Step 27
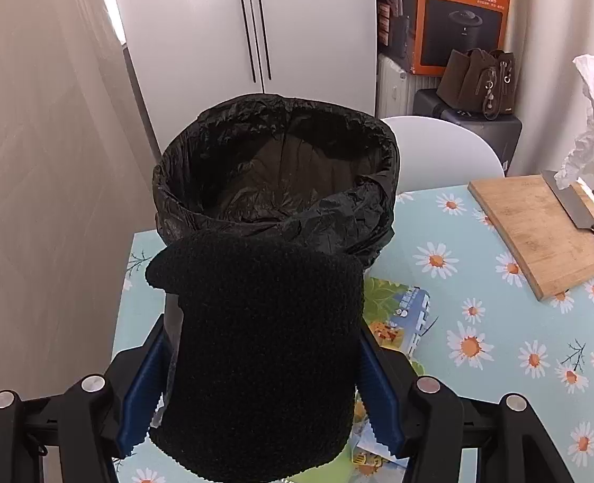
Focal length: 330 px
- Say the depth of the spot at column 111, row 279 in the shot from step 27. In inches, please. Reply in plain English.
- In camera coordinates, the spot at column 111, row 279 in the shot from step 27 has a depth of 30 inches.
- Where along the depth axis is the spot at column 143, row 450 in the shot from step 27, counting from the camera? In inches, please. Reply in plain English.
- The distance from the camera to the spot at column 143, row 450 in the shot from step 27 is 11 inches.
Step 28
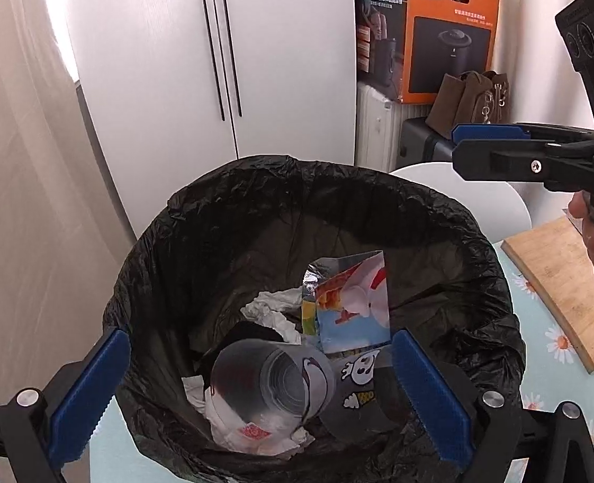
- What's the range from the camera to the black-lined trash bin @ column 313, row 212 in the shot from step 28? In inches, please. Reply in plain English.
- The estimated depth of the black-lined trash bin @ column 313, row 212 in the shot from step 28 from the camera is 12 inches.
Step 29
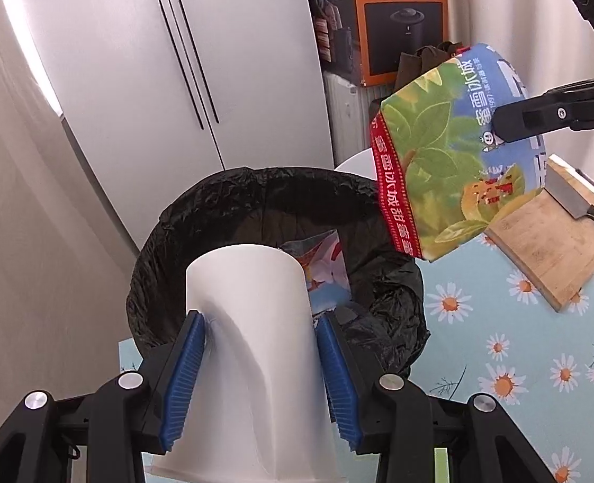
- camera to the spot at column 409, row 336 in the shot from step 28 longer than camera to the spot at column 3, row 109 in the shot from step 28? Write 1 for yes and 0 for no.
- 0
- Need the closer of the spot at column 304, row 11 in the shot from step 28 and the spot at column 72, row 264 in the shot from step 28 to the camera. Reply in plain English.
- For the spot at column 304, row 11 in the shot from step 28 versus the spot at column 72, row 264 in the shot from step 28, closer to the camera is the spot at column 72, row 264 in the shot from step 28.
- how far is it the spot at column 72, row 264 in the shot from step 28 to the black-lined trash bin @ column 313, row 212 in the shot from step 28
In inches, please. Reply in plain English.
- The spot at column 72, row 264 in the shot from step 28 and the black-lined trash bin @ column 313, row 212 in the shot from step 28 are 26 inches apart.
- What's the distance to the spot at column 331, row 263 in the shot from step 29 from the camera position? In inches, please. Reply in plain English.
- Looking through the camera, the spot at column 331, row 263 in the shot from step 29 is about 14 inches away.
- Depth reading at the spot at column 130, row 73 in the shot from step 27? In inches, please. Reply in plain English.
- In camera coordinates, the spot at column 130, row 73 in the shot from step 27 has a depth of 42 inches.
